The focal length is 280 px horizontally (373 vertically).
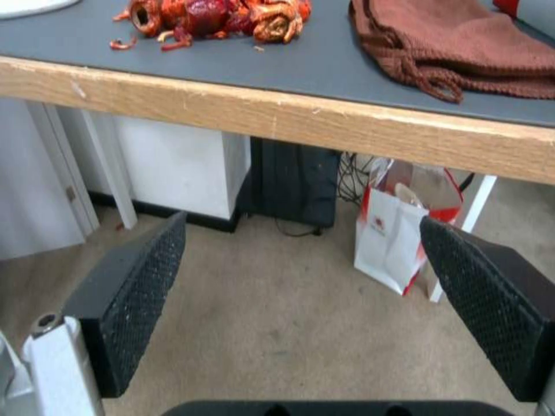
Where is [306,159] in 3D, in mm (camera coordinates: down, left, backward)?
(-184, -137, -1367)

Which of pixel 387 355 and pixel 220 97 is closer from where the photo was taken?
pixel 220 97

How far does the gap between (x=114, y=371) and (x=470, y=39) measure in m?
0.283

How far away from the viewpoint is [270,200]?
4.039ft

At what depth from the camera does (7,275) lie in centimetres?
108.4

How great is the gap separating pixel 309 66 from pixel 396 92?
7.1cm

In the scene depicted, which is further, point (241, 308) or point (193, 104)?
point (241, 308)

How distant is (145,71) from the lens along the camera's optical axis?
21.7cm

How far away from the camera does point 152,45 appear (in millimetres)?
257

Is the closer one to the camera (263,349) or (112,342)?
(112,342)

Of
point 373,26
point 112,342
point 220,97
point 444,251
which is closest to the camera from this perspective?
point 112,342

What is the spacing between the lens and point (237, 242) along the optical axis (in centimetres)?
118.7

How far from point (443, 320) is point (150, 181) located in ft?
3.916

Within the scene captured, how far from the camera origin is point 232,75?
0.213 m

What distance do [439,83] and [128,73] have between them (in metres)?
0.232

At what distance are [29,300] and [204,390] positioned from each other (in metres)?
0.722

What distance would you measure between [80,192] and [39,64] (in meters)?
1.105

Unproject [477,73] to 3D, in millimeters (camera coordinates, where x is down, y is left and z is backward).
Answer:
(-73, -142, -198)

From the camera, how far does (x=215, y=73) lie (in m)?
0.214

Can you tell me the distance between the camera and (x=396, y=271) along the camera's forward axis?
3.313 ft

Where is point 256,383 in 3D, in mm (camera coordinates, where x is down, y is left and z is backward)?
(398, 66, -856)

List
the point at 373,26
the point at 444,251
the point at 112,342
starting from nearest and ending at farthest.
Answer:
1. the point at 112,342
2. the point at 444,251
3. the point at 373,26

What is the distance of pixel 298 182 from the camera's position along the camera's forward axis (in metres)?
1.281
